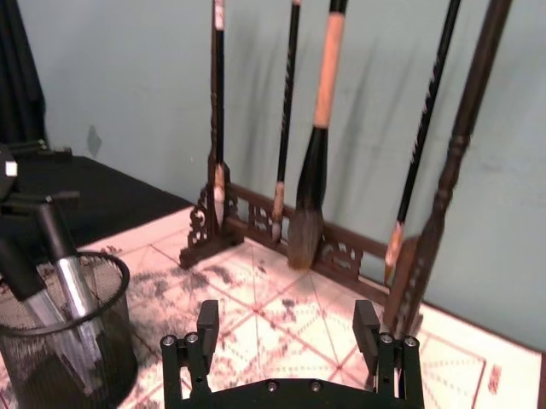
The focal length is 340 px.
more distant of the point at (x=390, y=36) / the point at (x=200, y=163) ... The point at (x=200, y=163).
the point at (x=394, y=287) camera distance ... 27.7 cm.
d_depth(the point at (x=31, y=79), the point at (x=282, y=356)) ... 52.6 cm.
